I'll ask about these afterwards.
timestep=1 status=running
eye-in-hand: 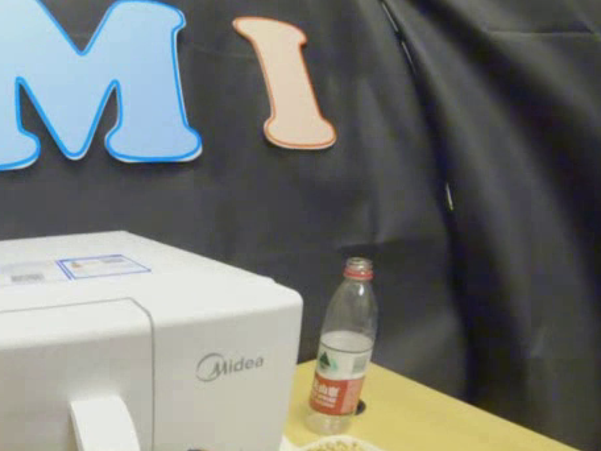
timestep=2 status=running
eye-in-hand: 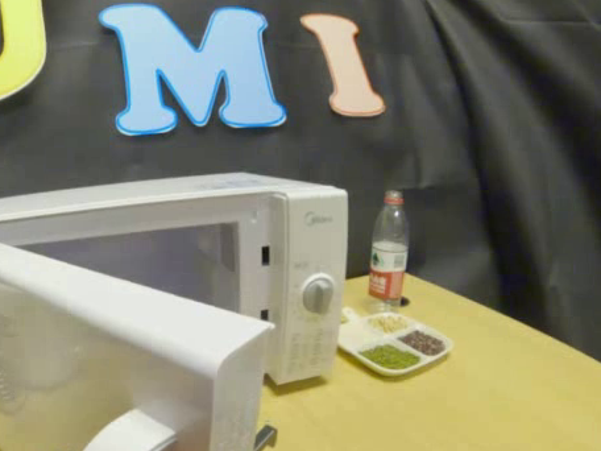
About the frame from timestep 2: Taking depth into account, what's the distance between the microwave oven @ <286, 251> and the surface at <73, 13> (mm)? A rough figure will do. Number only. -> 665
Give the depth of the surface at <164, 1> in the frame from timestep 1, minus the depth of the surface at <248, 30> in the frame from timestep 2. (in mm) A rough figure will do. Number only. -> -252
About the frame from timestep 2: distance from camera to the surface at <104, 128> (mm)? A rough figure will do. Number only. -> 709
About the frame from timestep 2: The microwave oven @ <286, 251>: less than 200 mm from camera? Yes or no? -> No.
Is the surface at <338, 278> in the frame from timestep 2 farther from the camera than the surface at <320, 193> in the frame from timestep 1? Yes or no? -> No.
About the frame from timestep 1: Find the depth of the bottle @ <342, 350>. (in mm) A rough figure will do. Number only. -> 470
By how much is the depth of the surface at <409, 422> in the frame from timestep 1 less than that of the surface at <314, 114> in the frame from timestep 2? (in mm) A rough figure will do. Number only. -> 442
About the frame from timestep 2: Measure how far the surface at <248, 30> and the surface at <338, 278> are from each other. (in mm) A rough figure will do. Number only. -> 681
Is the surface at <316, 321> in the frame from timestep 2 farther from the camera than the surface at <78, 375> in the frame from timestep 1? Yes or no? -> Yes.
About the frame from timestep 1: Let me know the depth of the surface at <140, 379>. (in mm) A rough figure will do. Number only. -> 145
